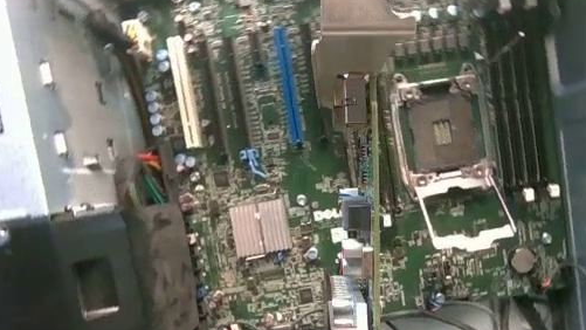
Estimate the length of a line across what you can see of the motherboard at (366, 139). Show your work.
Physical span: about 30.2 cm
Edge pixels: (176, 167), (550, 112)
Apparent span = sqrt((550 - 176)^2 + (167 - 112)^2) = 378 px
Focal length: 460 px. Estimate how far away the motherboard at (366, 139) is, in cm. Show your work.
Distance from the camera = focal length * physical span / apparent span = 460 * 30.2 / 378 = 36.8 cm
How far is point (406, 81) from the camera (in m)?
0.37
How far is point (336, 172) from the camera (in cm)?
37.4
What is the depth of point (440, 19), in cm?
36.3
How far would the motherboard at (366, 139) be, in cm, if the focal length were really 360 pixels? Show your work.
Distance from the camera = focal length * physical span / apparent span = 360 * 30.2 / 378 = 28.8 cm
